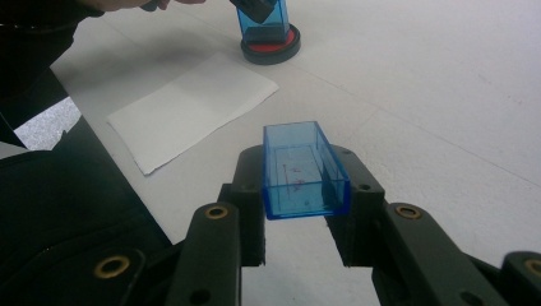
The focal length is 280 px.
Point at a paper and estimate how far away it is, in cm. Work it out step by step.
Pixel: (163, 123)
Endpoints: (128, 145), (247, 70)
Apparent size = √((247 - 128)² + (145 - 70)²) = 141 px
Real size ≈ 14.5 cm
Depth = focal length · real size / apparent size = 280 · 14.5 / 141 = 28.8 cm
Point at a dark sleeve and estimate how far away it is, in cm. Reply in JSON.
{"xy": [38, 22], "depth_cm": 27.5}
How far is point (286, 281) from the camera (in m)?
0.172
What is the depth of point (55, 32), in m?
0.287
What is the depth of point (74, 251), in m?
0.206
